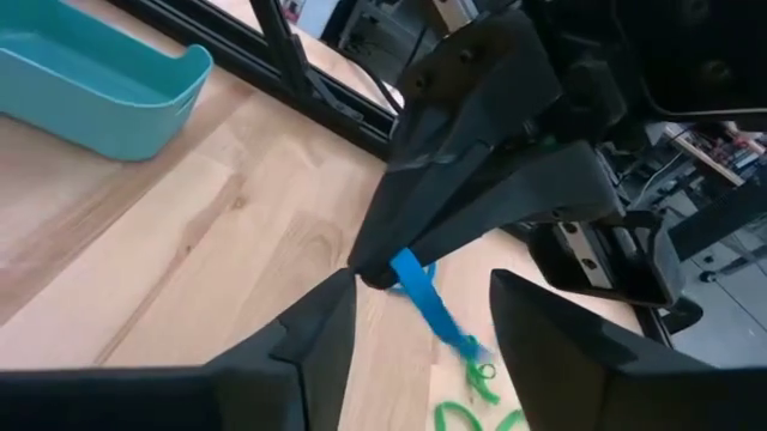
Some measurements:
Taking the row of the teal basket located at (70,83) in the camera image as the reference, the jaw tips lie below it.
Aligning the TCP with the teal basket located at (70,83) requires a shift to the left.
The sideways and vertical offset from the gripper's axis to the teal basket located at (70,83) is 186 millimeters to the left and 51 millimeters up.
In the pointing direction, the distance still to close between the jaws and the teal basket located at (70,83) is 130 millimeters.
